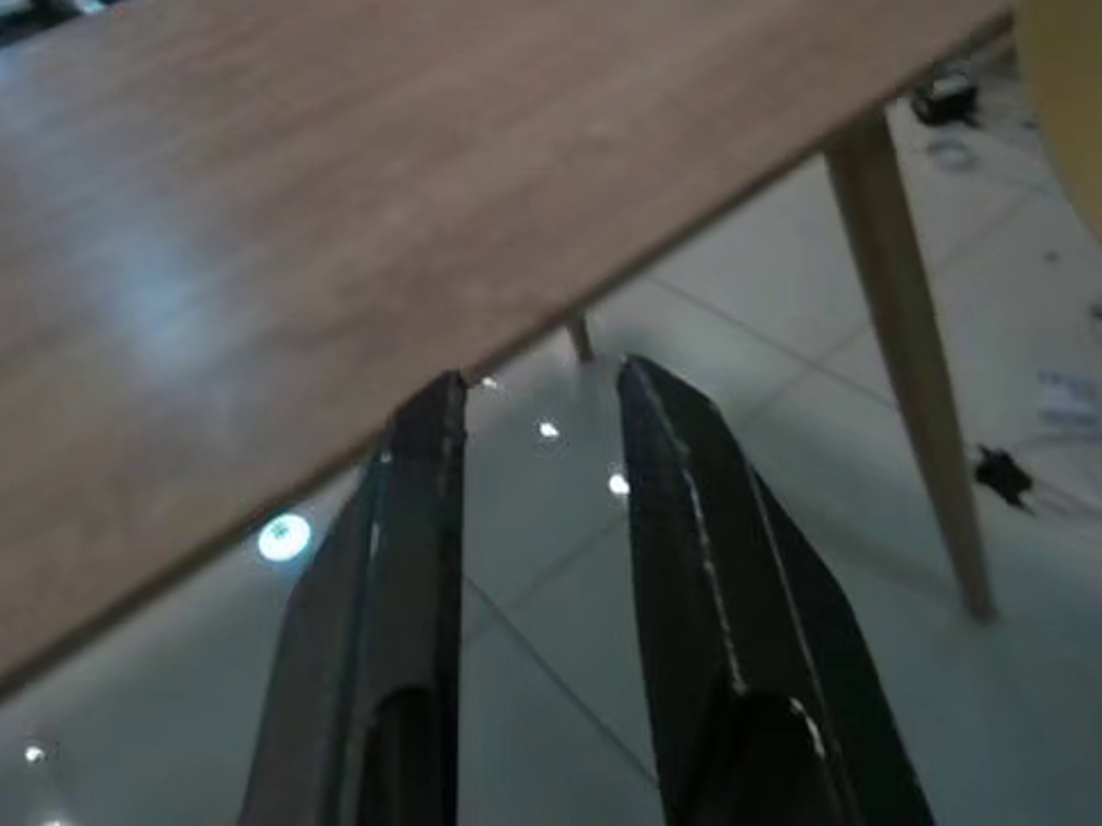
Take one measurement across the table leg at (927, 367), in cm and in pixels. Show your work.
Physical size ≈ 4.2 cm
Opposite edges: (889, 378), (948, 361)
Apparent size = sqrt((948 - 889)^2 + (378 - 361)^2) = 61 px
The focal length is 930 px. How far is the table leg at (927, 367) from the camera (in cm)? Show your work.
Distance from the camera = focal length * physical size / apparent size = 930 * 4.2 / 61 = 64.0 cm
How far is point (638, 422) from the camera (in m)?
0.10
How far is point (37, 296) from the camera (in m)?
0.41
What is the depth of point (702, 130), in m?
0.39
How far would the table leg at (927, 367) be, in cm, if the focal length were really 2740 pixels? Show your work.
Distance from the camera = focal length * physical size / apparent size = 2740 * 4.2 / 61 = 188.7 cm
